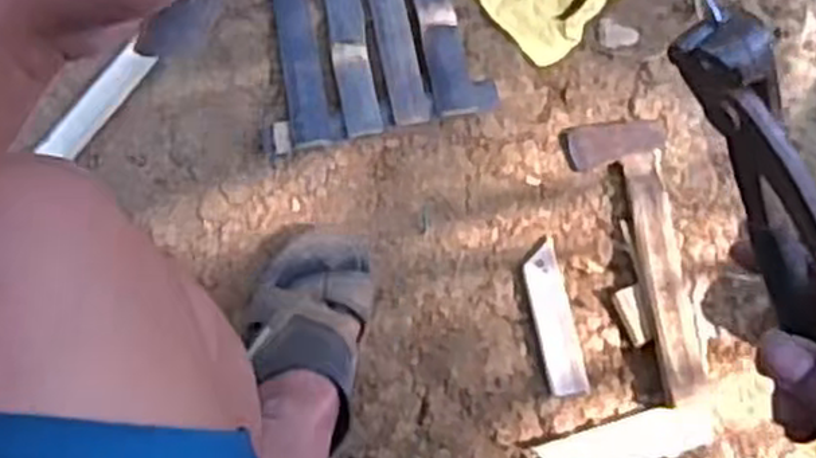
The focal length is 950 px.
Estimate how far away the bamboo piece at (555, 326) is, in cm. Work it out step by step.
Edge pixels: (539, 243), (575, 396)
Real size ≈ 14.1 cm
Apparent size = √((575 − 539)² + (396 − 243)²) = 157 px
Distance from the camera = focal length × real size / apparent size = 950 × 14.1 / 157 = 85.3 cm
